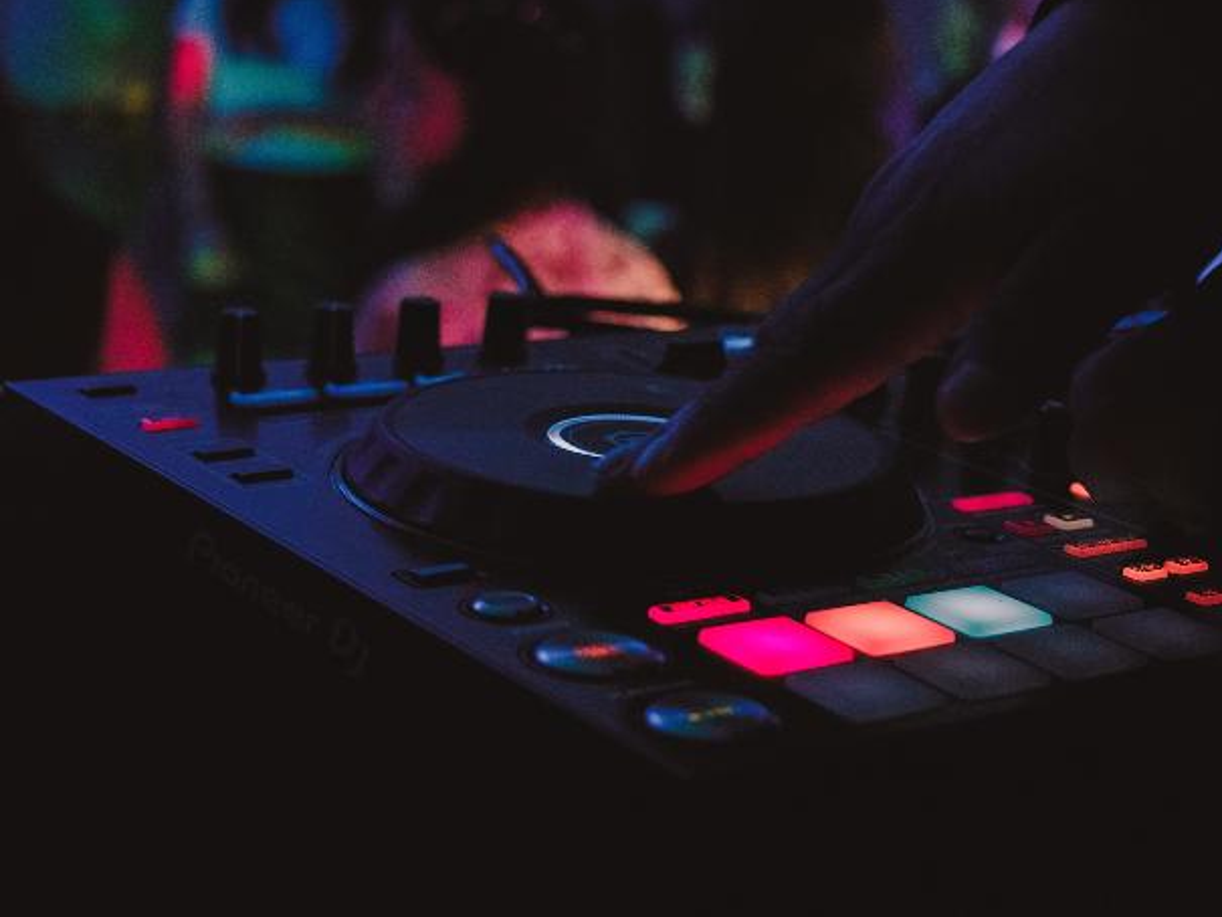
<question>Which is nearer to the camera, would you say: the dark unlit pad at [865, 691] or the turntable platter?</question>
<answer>The dark unlit pad</answer>
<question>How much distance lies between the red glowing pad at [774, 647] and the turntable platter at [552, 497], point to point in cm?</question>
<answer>~8.3 cm</answer>
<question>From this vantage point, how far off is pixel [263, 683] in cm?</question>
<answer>~60.2 cm</answer>
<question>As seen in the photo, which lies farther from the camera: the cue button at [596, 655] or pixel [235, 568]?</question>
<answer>Pixel [235, 568]</answer>
